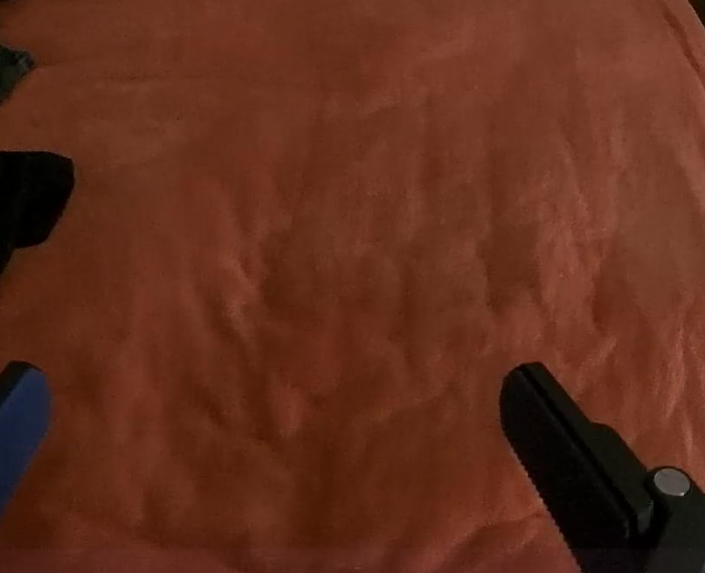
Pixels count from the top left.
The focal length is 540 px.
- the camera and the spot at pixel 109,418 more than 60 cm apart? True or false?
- false
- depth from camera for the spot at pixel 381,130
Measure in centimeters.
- 50.4 cm
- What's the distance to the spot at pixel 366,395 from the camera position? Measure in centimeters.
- 40.0 cm
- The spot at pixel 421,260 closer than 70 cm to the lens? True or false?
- true
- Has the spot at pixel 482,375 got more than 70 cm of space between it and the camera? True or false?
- false
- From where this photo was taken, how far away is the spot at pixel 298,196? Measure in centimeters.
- 45.9 cm
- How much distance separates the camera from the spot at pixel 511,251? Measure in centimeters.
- 47.3 cm
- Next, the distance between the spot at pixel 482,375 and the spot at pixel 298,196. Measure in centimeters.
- 21.7 cm
